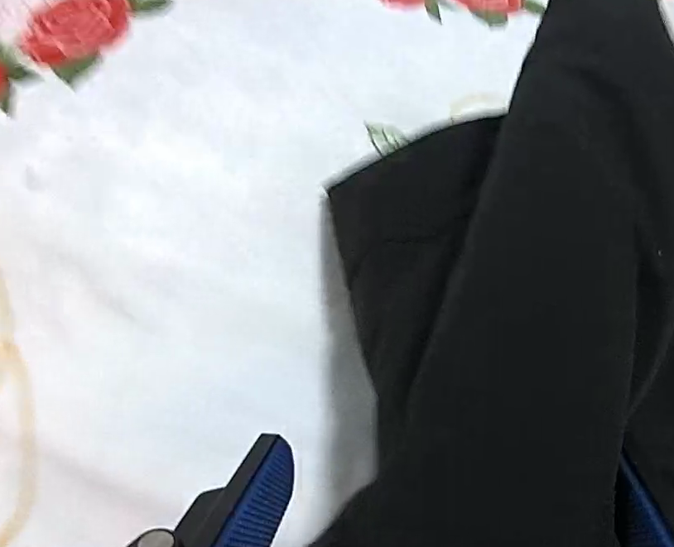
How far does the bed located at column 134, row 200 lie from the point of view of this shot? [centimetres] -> 23.2
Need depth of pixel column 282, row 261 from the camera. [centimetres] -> 22.3
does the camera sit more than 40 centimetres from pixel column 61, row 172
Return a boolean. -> False
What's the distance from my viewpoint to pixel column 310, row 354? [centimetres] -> 20.2
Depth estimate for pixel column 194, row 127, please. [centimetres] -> 26.1
